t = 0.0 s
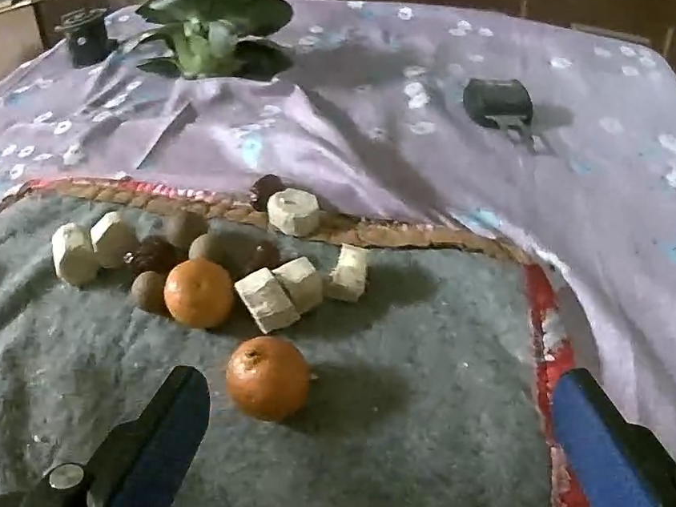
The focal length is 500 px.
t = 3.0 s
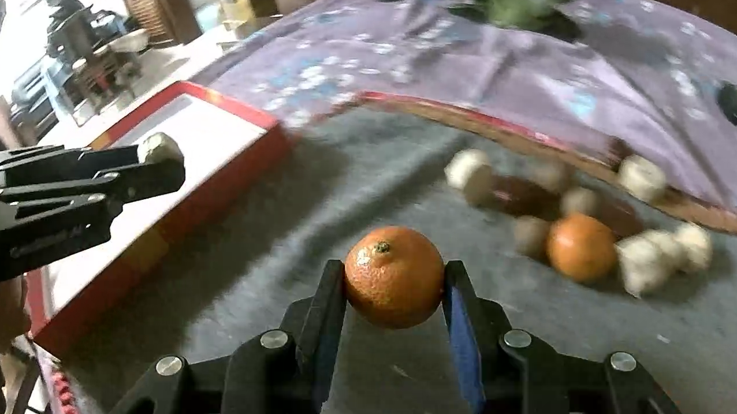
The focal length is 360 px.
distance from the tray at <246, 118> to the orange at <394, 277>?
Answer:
0.255 m
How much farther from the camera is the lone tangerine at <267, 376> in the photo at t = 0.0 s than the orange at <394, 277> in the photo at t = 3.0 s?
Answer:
0.078 m
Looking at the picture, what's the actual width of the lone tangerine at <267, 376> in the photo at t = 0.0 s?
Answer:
0.034 m
